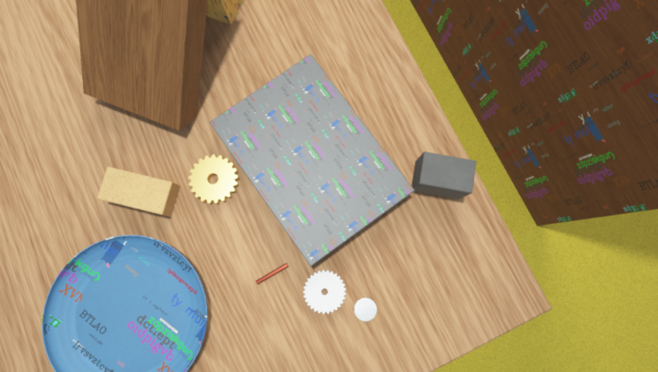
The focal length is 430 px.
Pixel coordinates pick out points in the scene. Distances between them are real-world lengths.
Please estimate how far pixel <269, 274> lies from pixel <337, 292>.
80mm.

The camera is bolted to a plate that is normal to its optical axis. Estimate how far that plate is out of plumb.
81 degrees.

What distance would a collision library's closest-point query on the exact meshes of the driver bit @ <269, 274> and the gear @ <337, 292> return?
26mm.

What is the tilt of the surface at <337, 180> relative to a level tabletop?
0 degrees.

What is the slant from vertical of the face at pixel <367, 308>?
90 degrees.

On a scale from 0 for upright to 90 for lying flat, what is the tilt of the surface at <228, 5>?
0 degrees.

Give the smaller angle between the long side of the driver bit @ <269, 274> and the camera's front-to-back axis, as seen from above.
60 degrees.

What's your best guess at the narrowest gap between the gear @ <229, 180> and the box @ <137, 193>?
13mm.

